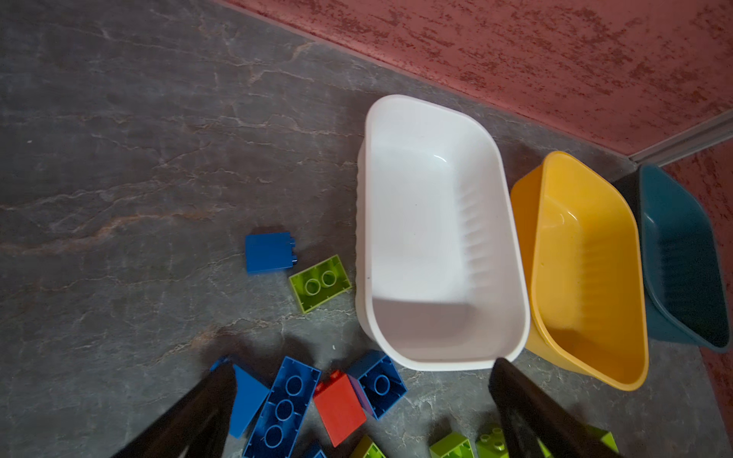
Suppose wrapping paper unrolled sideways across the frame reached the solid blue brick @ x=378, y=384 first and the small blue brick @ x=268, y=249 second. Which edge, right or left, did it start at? right
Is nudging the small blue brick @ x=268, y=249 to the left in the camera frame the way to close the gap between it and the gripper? no
